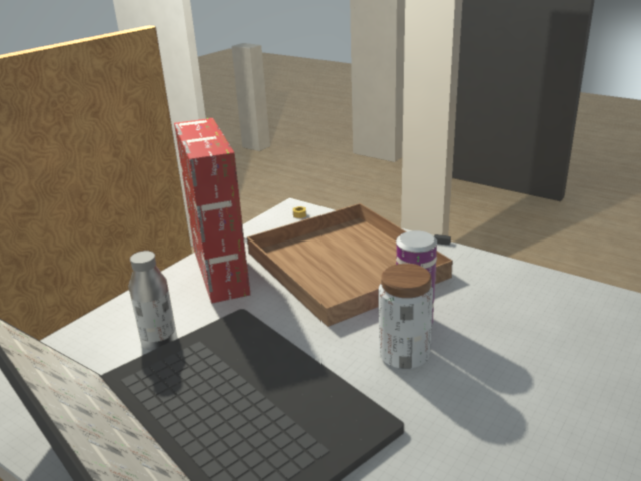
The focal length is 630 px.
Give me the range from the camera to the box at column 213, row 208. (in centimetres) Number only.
88.2

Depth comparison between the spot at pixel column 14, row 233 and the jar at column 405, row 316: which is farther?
spot at pixel column 14, row 233

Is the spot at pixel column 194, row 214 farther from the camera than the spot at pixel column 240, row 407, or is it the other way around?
spot at pixel column 194, row 214

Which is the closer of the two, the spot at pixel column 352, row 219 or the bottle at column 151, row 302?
bottle at column 151, row 302

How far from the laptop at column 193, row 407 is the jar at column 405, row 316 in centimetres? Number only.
26.9

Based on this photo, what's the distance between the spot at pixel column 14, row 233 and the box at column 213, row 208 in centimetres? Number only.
51.4

